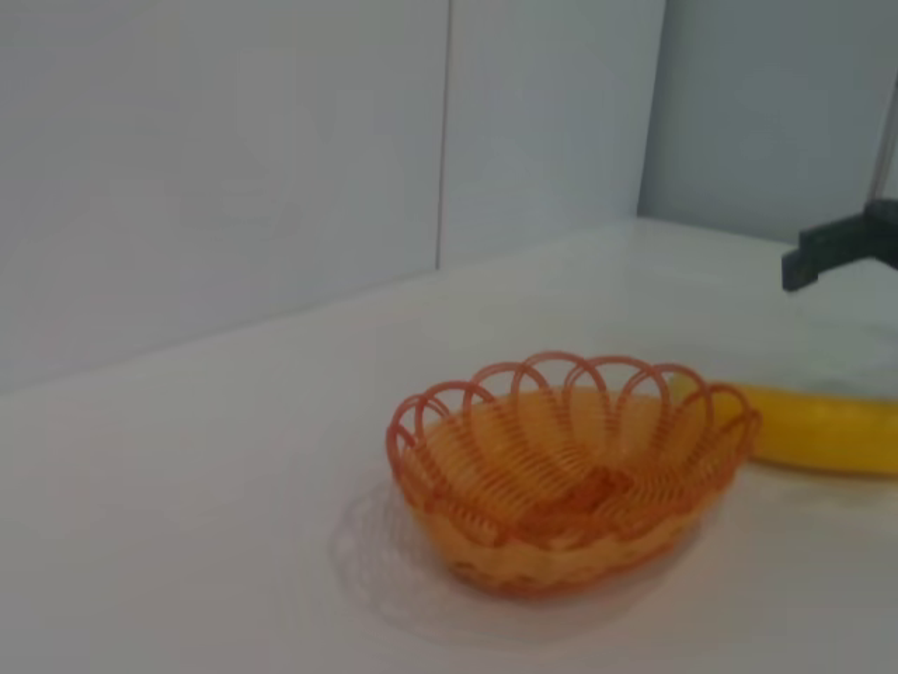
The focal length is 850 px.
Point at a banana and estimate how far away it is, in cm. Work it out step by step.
Pixel: (828, 428)
Edge pixels: (812, 469), (821, 397)
Size in the image = sqrt((821 - 812)^2 + (469 - 397)^2) = 73 px
True size ≈ 3.7 cm
Depth = focal length * true size / size in the image = 850 * 3.7 / 73 = 43.1 cm
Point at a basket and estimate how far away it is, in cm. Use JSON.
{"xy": [561, 539], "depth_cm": 29.1}
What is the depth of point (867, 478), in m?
0.42
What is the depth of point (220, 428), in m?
0.43
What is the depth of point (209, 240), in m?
0.53
